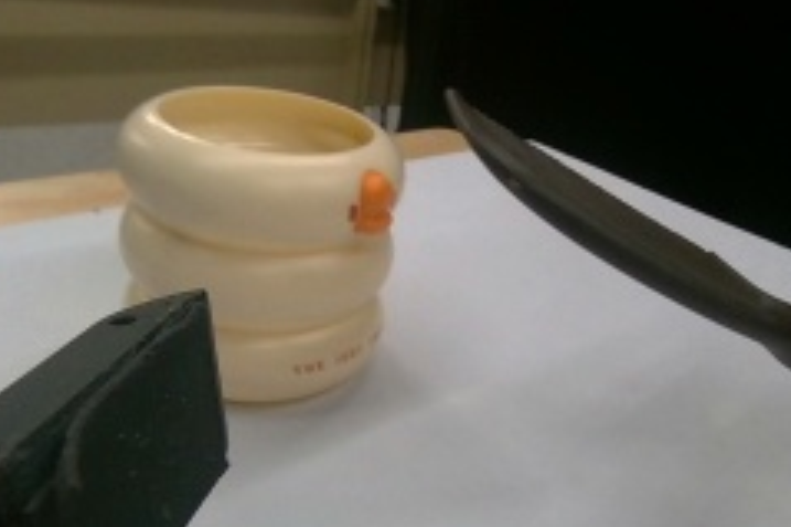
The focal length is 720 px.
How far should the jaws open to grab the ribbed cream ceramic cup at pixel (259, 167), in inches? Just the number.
3.8
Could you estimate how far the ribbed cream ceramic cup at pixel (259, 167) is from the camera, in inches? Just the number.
9.1
